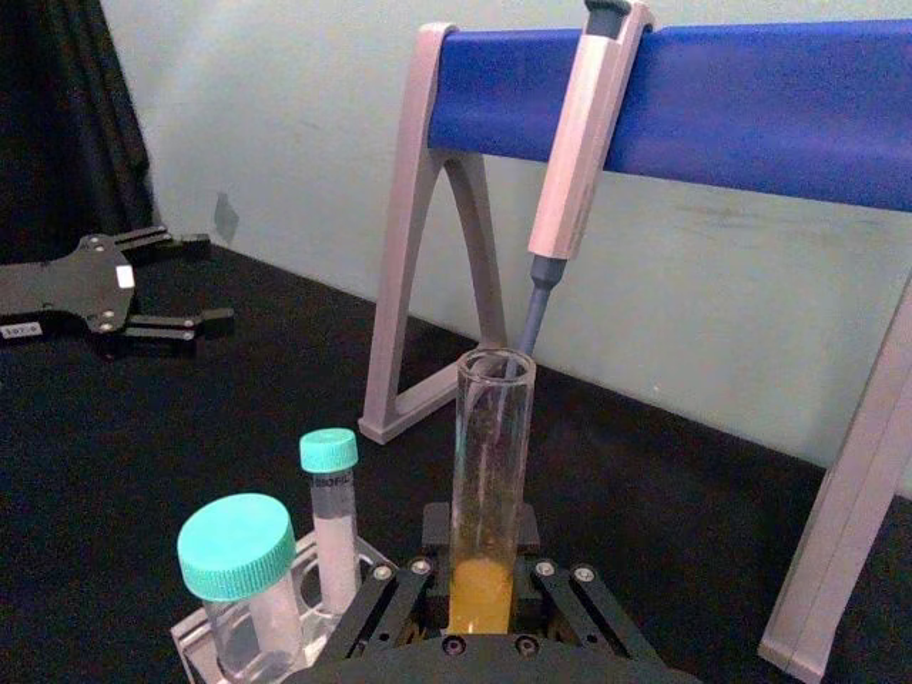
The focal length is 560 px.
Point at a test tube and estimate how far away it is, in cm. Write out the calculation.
Position in the image: (328, 449)
Edges: (328, 429), (332, 614)
Size in pixels = √((332 − 328)² + (614 − 429)²) = 185 px
Physical size ≈ 7.4 cm
Distance = focal length × physical size ÷ size in pixels = 560 × 7.4 ÷ 185 = 22.4 cm
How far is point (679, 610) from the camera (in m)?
0.29
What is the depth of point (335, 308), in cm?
62.2
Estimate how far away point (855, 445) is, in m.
0.23
